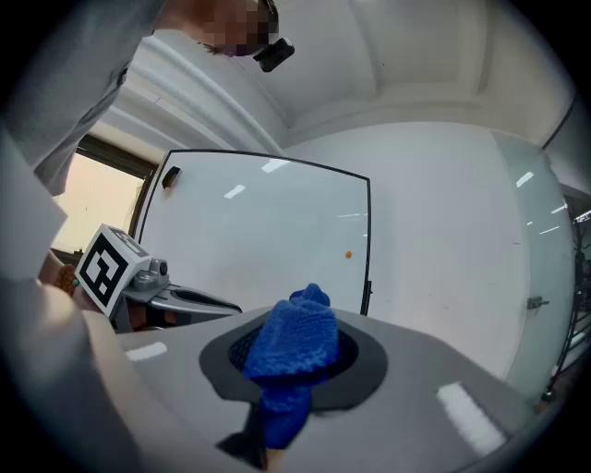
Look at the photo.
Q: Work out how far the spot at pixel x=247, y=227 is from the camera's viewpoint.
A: 0.616 m
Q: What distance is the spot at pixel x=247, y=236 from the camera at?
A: 0.610 m
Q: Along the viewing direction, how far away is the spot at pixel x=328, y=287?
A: 0.631 m
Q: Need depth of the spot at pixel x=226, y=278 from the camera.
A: 0.567 m
